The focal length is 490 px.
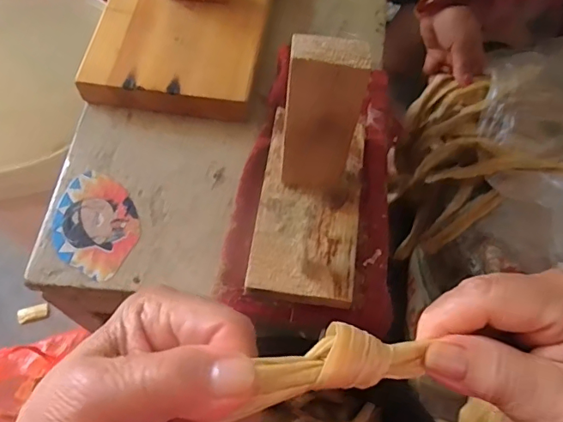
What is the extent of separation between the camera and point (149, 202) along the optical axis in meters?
0.364

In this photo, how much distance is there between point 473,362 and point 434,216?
46.6cm

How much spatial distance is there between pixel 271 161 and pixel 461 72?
13.95 inches

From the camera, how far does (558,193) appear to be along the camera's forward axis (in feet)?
1.598

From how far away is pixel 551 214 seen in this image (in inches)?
18.64

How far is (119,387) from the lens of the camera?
15.1 centimetres

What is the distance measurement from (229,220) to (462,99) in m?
0.377

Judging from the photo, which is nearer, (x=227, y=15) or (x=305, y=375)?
(x=305, y=375)

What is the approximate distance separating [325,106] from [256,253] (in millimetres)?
106

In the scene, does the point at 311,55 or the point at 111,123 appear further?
the point at 111,123

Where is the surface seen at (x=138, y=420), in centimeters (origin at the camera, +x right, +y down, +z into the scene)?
(-4.4, 6.4, 15.3)

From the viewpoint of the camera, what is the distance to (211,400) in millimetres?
152

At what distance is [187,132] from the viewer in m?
0.394

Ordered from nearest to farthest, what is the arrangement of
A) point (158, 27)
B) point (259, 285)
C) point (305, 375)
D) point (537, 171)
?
point (305, 375)
point (259, 285)
point (158, 27)
point (537, 171)

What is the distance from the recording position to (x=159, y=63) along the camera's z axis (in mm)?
390

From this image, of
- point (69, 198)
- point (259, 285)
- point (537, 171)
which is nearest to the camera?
point (259, 285)

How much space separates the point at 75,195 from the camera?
36.4cm

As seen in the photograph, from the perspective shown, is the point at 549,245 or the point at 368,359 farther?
the point at 549,245

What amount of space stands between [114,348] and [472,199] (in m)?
0.487

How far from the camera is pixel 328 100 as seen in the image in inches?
10.85

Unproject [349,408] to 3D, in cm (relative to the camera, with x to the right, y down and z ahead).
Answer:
(6.3, 18.1, 45.2)

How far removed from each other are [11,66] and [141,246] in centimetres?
44.7

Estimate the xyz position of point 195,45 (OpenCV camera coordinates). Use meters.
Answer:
(-0.069, -0.133, 0.399)
